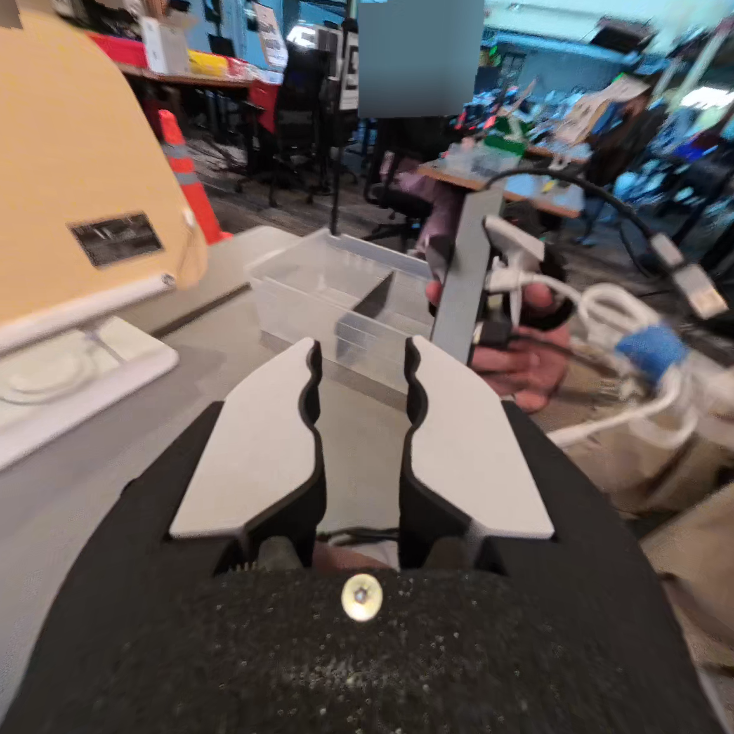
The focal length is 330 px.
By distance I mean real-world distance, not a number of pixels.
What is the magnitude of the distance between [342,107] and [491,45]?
17.133 feet

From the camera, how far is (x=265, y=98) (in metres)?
2.413

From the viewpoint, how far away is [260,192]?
10.042 ft

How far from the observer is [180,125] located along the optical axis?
4546mm

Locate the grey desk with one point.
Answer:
(100,506)

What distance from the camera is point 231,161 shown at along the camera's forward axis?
346.6cm

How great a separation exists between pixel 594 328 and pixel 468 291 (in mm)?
102

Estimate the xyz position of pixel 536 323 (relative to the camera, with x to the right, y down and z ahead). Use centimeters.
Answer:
(13.4, -3.5, 26.4)

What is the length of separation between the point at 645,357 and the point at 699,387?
0.047m

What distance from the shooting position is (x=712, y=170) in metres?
3.072

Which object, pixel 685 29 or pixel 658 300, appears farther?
pixel 685 29

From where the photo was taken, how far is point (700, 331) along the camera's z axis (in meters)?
2.305

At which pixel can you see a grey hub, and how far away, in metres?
[464,278], 0.214 metres

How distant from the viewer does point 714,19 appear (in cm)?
409.0

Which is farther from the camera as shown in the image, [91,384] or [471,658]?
[91,384]

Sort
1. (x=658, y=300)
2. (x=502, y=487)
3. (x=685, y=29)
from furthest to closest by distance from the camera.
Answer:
(x=685, y=29) > (x=658, y=300) > (x=502, y=487)

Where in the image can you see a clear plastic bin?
(314, 278)

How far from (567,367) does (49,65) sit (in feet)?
1.721

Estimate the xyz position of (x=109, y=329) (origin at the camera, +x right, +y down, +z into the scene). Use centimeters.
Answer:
(-35.0, -5.2, 45.4)

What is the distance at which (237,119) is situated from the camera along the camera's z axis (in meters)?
3.978
